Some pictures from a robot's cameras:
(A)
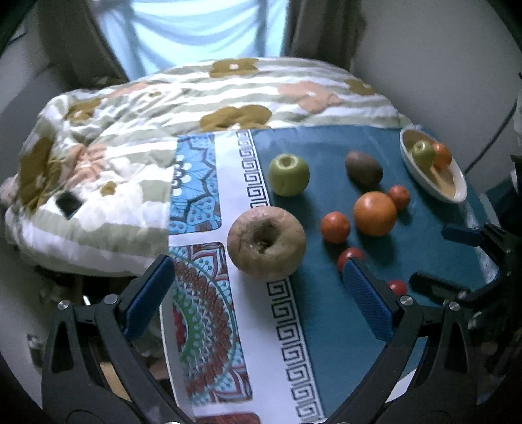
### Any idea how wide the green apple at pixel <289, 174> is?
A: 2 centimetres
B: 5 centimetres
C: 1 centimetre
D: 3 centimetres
B

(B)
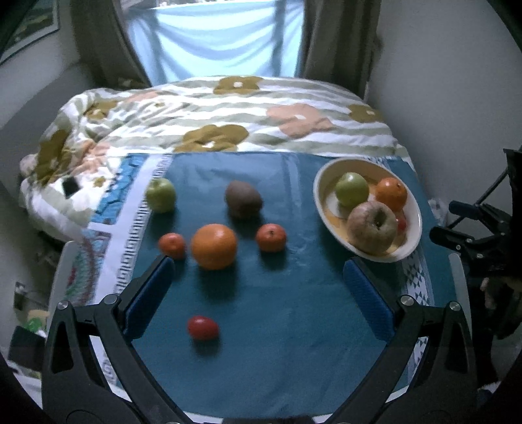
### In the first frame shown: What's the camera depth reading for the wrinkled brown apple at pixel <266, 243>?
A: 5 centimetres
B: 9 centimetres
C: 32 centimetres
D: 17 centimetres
D

